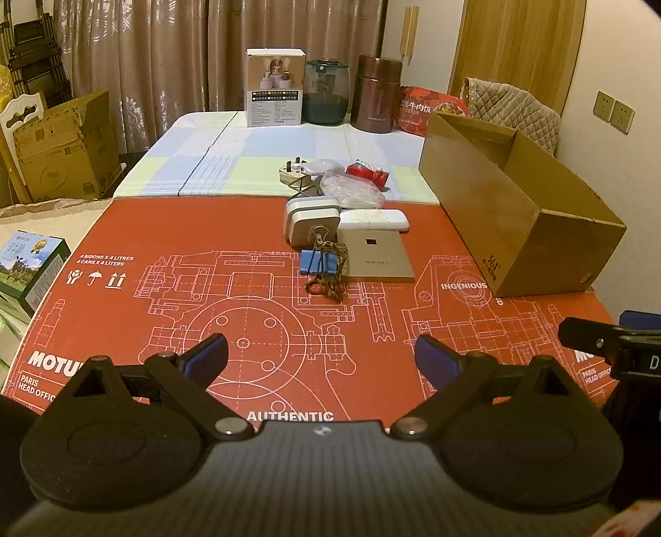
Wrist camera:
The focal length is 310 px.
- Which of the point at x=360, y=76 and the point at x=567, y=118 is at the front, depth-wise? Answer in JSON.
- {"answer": "point at x=360, y=76"}
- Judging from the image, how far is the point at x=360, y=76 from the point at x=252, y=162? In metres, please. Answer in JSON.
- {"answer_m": 0.360}
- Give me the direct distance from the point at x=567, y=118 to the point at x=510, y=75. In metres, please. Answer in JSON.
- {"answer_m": 0.315}
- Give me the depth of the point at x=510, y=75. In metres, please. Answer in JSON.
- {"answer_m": 0.700}
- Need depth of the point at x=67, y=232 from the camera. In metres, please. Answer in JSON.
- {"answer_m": 0.744}
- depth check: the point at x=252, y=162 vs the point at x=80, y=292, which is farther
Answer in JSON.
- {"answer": "point at x=252, y=162"}
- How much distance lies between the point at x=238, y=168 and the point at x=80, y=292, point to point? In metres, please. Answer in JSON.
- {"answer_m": 0.341}
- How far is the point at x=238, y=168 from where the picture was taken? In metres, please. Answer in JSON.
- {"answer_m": 0.520}
